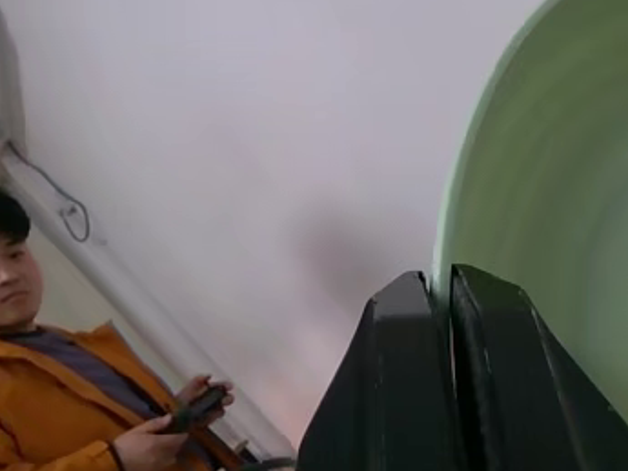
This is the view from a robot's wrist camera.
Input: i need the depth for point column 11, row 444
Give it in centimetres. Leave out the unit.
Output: 104.5
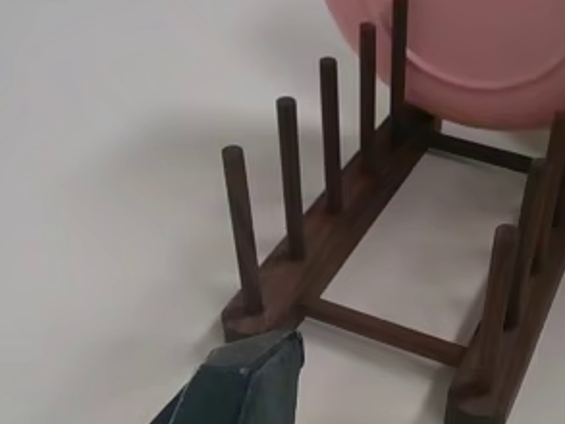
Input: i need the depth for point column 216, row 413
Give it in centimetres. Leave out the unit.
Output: 7.3
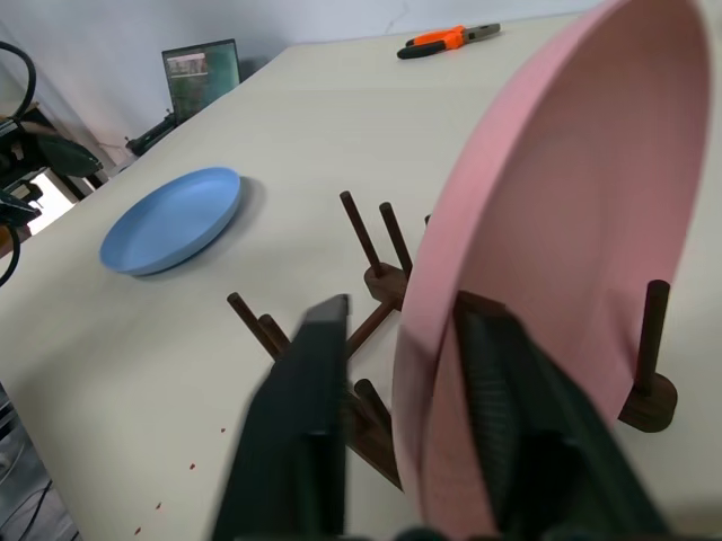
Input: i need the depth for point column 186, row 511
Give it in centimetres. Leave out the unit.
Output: 27.6
